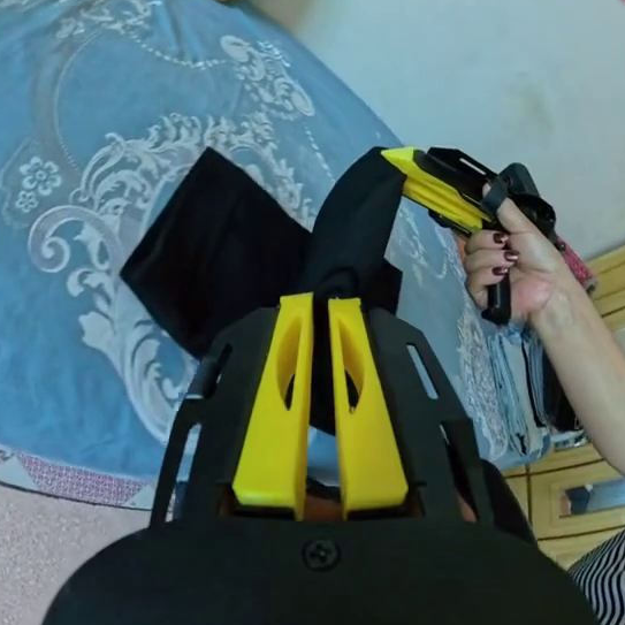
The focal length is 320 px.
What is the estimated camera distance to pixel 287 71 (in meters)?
1.095

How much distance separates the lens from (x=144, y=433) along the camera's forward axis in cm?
38.8

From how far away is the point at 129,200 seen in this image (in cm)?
48.2

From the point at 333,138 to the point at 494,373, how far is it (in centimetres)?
146.7

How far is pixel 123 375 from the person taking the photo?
39.0 centimetres

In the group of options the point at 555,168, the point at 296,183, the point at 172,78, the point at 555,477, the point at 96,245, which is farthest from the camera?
the point at 555,477

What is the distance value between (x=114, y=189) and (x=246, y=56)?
2.760 ft

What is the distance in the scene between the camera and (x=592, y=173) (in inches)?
70.49

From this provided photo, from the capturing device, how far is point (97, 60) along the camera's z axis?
48.7cm

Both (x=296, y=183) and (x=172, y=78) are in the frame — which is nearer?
(x=172, y=78)

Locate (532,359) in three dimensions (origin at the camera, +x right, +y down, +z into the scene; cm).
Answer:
(167.1, 36.0, 212.0)

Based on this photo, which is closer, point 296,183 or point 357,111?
point 296,183

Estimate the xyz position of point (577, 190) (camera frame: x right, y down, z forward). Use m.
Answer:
(2.115, -0.978, 1.964)

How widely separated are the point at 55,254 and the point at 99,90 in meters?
0.392

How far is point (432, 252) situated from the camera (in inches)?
59.72

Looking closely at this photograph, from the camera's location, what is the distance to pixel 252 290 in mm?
571

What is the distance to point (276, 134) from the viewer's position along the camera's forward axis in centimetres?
88.7

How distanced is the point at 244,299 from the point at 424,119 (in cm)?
180.2

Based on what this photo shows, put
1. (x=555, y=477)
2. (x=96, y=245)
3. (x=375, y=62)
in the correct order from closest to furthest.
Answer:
(x=96, y=245) → (x=375, y=62) → (x=555, y=477)

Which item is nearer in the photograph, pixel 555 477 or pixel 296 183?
pixel 296 183

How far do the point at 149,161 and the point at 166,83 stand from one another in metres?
0.283

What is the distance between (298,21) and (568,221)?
2640 millimetres

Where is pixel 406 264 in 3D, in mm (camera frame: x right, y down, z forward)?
(368, -190, 1228)
